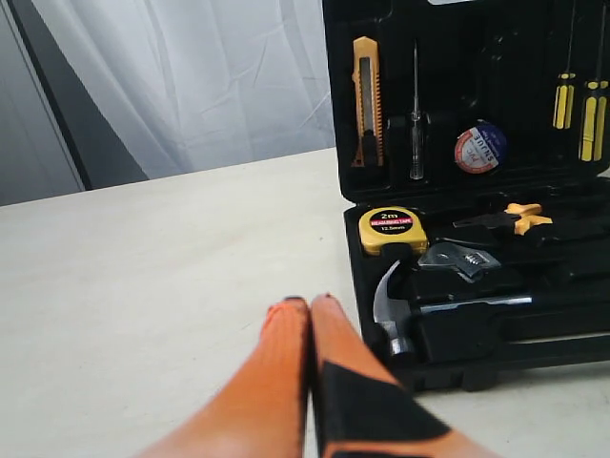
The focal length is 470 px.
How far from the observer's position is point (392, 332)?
1.045ft

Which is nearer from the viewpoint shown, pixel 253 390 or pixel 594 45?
pixel 253 390

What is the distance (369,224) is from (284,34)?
43.7 centimetres

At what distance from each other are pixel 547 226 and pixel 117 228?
0.472m

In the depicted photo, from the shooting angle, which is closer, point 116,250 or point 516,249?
point 516,249

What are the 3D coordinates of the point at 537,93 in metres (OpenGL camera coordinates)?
(0.227, 0.111, -0.460)

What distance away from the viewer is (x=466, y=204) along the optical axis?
0.453m

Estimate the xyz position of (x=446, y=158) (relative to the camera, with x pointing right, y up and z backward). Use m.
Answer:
(0.145, 0.049, -0.475)

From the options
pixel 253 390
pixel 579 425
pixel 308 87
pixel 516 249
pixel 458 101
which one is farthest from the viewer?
pixel 308 87

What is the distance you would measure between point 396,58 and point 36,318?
41.6cm

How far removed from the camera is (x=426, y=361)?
0.304 metres

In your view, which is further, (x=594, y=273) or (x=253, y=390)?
(x=594, y=273)

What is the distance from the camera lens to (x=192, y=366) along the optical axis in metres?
0.367

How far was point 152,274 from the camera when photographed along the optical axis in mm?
483

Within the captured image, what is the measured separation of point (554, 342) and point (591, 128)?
245 millimetres

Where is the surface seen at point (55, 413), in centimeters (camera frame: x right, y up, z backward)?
(-17.8, -14.8, -34.2)

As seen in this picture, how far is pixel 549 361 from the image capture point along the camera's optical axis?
30.1 centimetres

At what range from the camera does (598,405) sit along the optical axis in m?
0.300

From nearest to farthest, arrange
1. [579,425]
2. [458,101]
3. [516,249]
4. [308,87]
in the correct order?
[579,425], [516,249], [458,101], [308,87]

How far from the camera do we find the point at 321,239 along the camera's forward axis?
497mm

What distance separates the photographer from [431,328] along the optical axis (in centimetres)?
31.6

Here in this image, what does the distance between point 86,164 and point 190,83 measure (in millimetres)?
302

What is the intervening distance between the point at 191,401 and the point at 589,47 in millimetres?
455
